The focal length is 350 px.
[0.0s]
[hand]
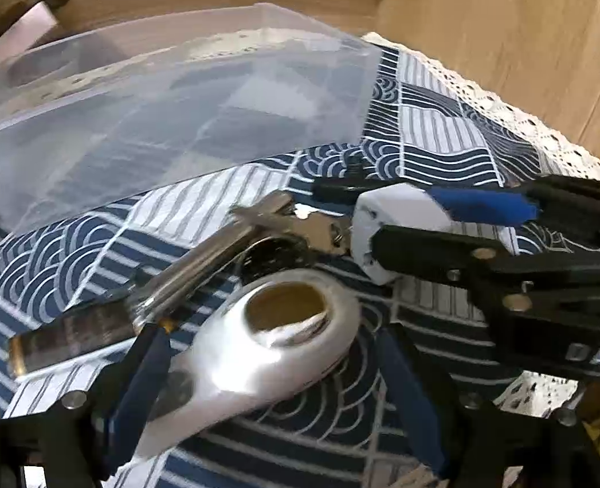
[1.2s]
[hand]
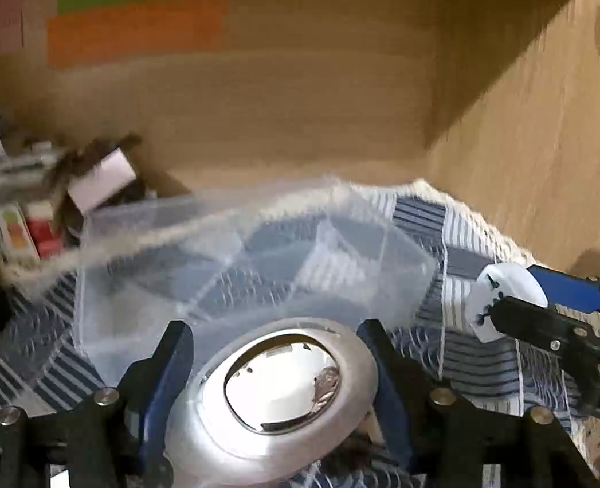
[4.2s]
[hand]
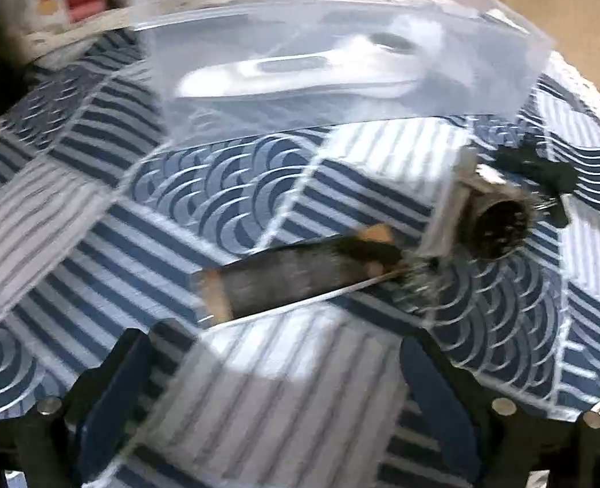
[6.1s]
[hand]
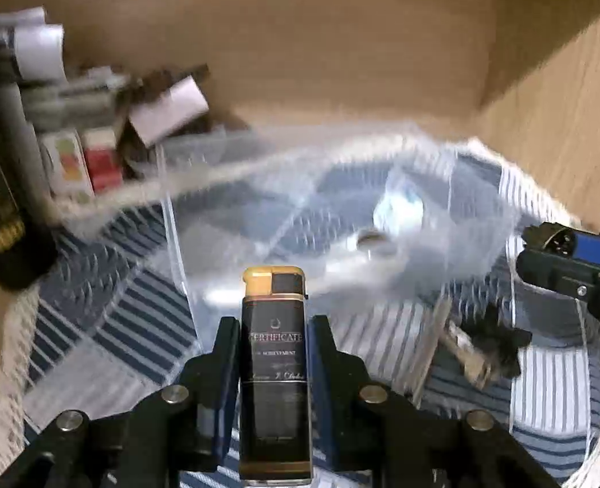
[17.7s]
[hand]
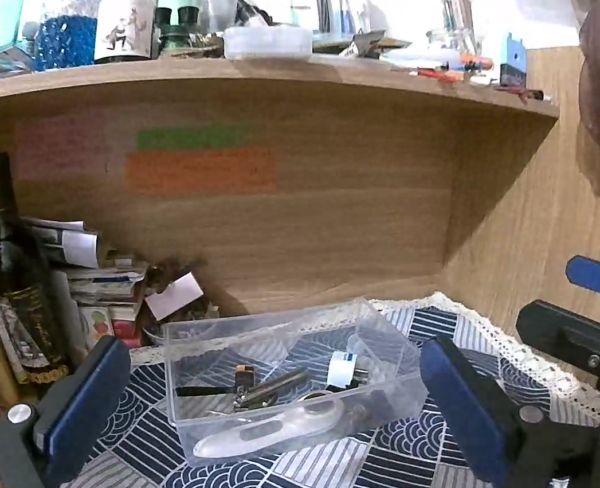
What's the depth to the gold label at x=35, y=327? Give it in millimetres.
267
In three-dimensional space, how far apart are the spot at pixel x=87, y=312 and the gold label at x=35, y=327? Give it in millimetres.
84
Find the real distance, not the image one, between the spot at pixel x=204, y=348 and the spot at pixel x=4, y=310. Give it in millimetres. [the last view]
246
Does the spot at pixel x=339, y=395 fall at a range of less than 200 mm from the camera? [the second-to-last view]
yes
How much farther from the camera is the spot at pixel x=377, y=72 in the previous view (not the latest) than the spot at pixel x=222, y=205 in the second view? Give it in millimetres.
71
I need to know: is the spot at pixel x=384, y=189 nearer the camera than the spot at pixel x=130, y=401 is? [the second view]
no
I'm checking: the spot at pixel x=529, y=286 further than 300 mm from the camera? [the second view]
no
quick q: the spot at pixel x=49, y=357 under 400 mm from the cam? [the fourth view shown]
yes
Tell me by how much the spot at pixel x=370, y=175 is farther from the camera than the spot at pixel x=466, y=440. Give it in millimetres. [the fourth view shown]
329
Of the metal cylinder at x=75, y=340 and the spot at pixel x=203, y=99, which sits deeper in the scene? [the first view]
spot at pixel x=203, y=99
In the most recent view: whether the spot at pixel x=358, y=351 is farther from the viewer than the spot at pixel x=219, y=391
yes
